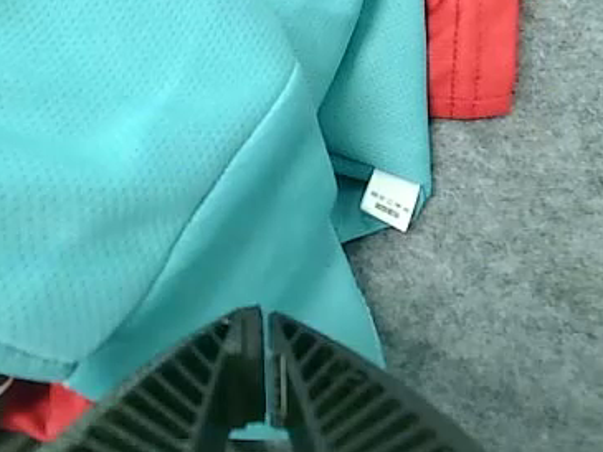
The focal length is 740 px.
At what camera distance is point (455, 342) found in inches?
7.65

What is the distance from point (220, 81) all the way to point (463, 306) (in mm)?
100

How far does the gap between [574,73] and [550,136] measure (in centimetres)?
2.5

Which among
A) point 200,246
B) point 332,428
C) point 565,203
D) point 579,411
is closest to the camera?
point 332,428

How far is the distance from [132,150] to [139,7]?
0.028 meters

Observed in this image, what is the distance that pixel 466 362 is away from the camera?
193 mm

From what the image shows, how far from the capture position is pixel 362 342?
0.572ft

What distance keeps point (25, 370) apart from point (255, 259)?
4.7 cm

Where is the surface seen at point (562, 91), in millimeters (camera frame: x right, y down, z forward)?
(80, -41, 226)

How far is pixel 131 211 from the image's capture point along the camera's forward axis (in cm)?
11.7

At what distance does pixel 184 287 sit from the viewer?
0.418 ft

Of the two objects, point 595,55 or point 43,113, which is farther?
point 595,55

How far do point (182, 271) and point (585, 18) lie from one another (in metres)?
0.175

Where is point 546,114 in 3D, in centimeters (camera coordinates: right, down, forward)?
(7.3, -3.3, 22.3)

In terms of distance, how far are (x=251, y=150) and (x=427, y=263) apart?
3.38 inches

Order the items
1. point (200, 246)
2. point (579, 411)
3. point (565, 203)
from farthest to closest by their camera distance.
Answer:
1. point (565, 203)
2. point (579, 411)
3. point (200, 246)

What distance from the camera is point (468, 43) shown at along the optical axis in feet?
0.680

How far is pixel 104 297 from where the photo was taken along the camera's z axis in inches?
4.53

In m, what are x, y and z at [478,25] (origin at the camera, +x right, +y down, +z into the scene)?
(0.049, -0.056, 0.207)

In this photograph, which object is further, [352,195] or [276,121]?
[352,195]

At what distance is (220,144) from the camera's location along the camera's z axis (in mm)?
128

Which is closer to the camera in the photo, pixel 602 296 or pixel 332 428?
pixel 332 428

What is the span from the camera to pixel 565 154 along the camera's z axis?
0.218 metres
